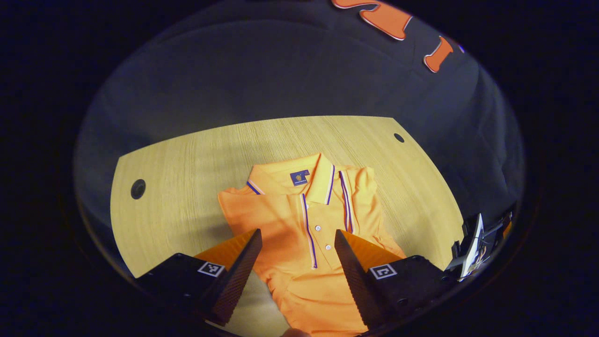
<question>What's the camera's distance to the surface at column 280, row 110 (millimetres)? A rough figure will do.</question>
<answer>366 mm</answer>
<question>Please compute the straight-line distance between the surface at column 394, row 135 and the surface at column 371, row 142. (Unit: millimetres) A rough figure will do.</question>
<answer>166 mm</answer>
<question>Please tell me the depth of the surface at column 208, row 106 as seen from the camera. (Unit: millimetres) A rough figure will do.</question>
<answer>264 mm</answer>
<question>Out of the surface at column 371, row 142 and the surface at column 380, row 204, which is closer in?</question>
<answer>the surface at column 380, row 204</answer>
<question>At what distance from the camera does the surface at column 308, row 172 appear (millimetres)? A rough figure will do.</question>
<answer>301 mm</answer>
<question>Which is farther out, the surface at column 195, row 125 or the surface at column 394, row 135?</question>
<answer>the surface at column 394, row 135</answer>
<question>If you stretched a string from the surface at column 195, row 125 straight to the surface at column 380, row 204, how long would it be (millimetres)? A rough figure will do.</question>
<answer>478 mm</answer>
